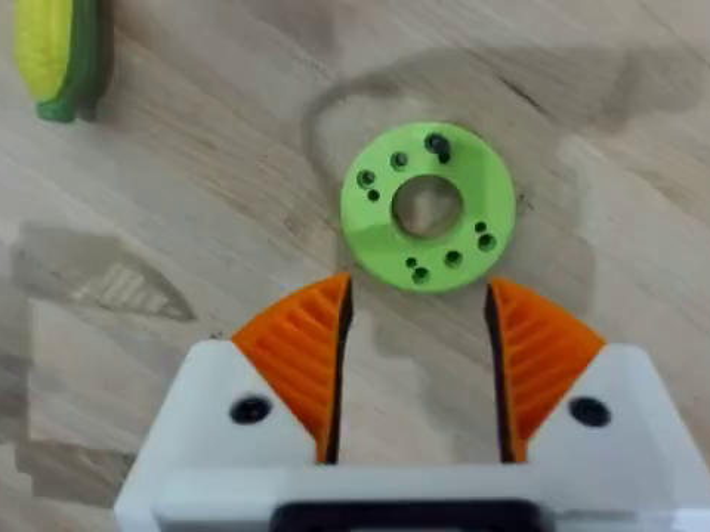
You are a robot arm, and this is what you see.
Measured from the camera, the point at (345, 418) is 33.5 centimeters away.
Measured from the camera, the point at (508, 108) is 27.1 centimeters away.
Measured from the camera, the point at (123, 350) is 33.9 centimeters away.
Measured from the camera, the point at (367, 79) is 27.5 centimeters away.
